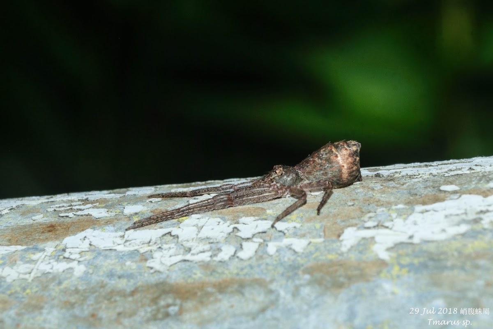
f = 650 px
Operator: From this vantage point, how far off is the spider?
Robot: About 4cm from the camera.
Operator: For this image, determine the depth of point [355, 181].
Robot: The camera is 4cm from point [355, 181].
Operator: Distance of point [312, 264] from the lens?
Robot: 3cm from the camera.
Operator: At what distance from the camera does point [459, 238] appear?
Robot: Point [459, 238] sits about 3cm away.
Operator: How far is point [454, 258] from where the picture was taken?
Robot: Its depth is about 3cm.
